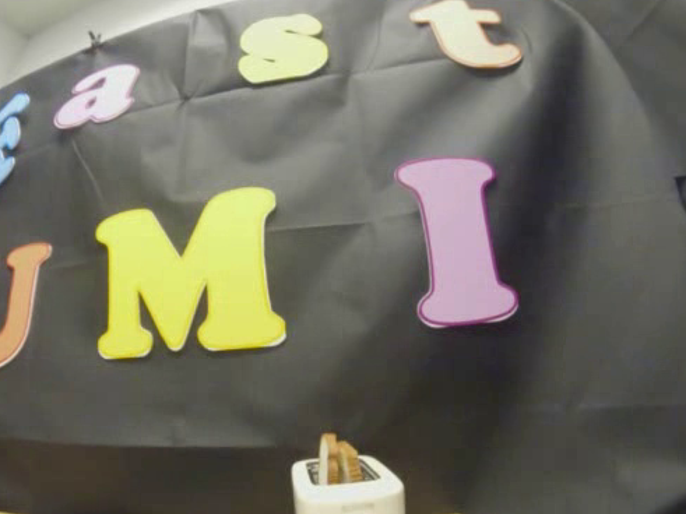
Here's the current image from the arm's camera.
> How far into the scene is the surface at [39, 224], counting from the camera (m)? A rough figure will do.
~0.84 m
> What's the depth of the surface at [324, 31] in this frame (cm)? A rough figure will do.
~97 cm
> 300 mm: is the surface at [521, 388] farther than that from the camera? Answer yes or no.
Yes
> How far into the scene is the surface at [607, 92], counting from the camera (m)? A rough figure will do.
~0.72 m
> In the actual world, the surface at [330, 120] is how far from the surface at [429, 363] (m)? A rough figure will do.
~0.54 m
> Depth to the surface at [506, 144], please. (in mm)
~735 mm
